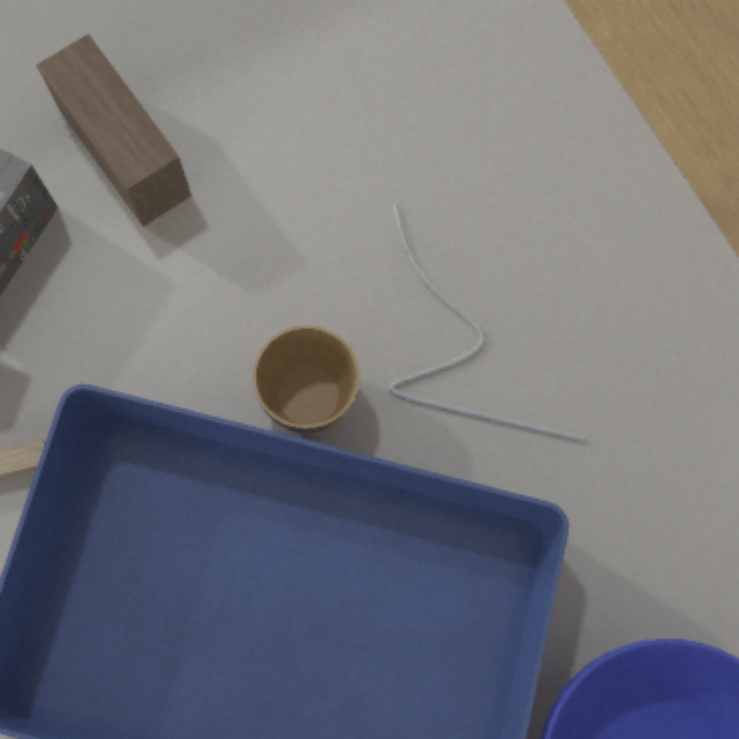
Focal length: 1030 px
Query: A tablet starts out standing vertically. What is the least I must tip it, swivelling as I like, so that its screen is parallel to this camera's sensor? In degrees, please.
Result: 74
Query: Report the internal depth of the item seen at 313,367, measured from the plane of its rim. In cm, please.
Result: 4.9
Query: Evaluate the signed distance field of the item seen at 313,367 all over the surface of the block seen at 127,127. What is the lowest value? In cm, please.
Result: 13.7
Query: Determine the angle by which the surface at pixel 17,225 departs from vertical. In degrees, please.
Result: 0
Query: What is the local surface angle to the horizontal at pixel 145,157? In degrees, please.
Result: 0
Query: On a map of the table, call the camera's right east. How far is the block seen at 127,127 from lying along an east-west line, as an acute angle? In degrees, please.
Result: 54
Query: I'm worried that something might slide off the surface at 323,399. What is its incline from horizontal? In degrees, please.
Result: 1
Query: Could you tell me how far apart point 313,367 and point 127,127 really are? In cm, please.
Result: 20.4
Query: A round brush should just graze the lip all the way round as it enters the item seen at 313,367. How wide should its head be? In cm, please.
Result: 6.4
